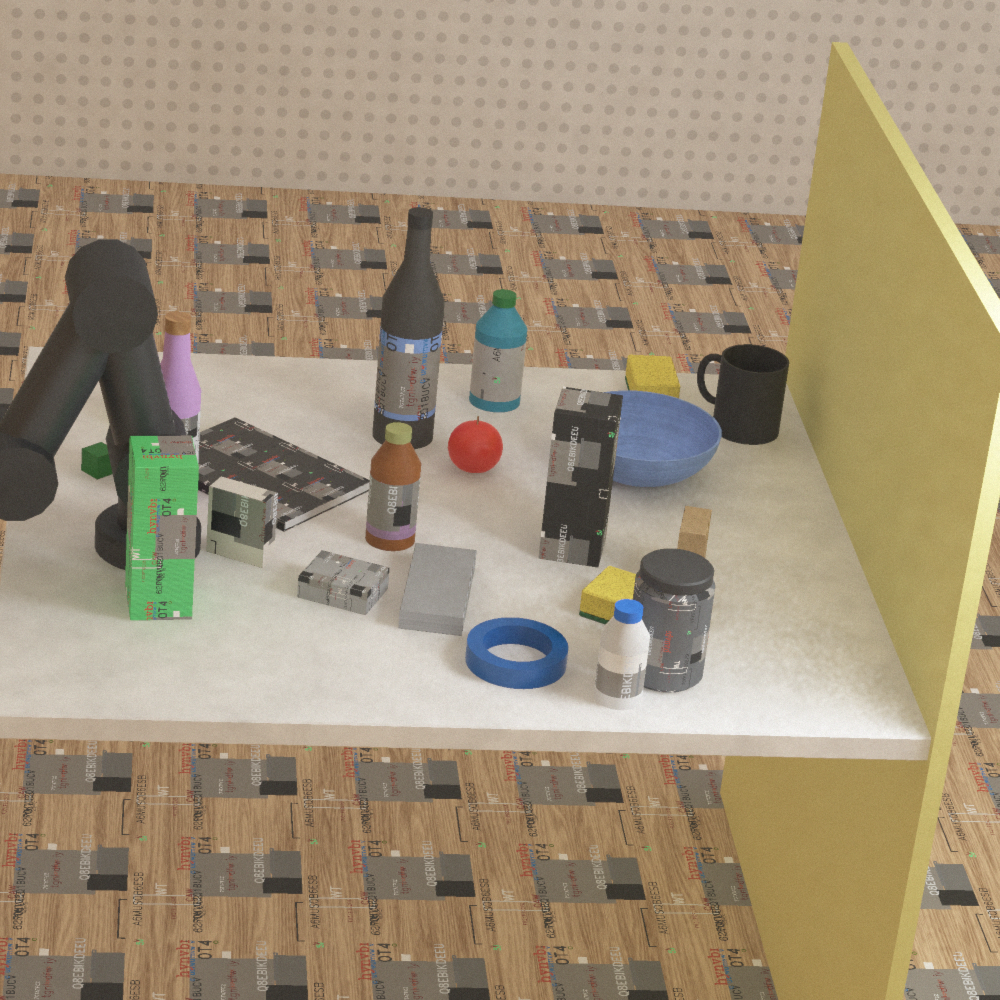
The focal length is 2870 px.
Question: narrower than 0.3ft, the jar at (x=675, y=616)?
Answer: yes

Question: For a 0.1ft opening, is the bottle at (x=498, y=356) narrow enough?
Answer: no

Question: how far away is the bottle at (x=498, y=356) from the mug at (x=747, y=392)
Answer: Looks like 1ft.

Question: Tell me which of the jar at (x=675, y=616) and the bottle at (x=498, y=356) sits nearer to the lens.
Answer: The jar is nearer.

